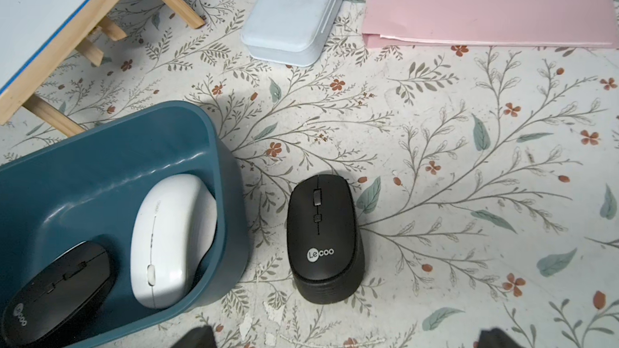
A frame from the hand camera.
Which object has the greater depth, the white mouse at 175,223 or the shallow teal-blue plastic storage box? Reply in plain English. The shallow teal-blue plastic storage box lies farther out.
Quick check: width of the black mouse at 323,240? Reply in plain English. I'd estimate 5.8 centimeters.
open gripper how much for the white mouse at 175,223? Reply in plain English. 6.2 centimeters or so.
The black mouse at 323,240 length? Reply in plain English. Somewhere around 9.7 centimeters.
